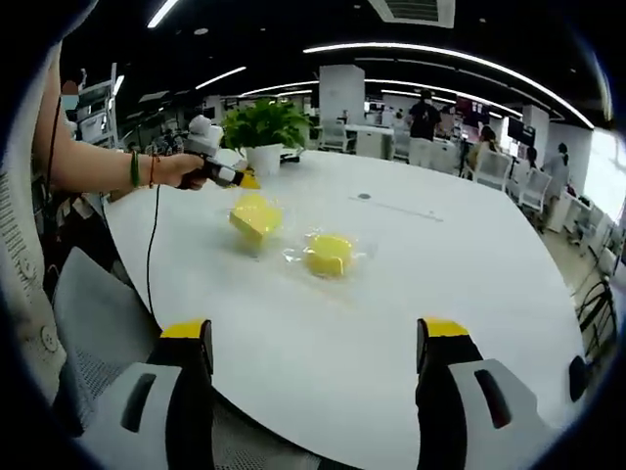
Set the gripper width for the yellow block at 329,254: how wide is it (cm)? 7.3 centimeters.
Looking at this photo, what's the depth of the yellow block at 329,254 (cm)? 33.5 centimeters.
